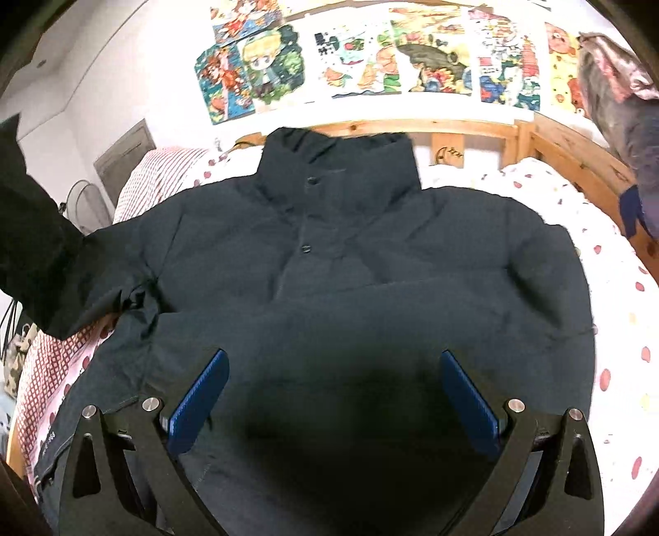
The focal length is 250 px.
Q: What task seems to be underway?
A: The gripper seems to be about to fold or handle a black jacket that is spread out flat.
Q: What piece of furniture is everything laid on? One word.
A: Bed
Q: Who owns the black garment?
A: The photo can't tell me who owns it.
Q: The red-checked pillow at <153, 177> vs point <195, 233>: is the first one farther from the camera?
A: Yes.
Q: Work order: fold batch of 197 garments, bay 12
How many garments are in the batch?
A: The batch has 197 garments.
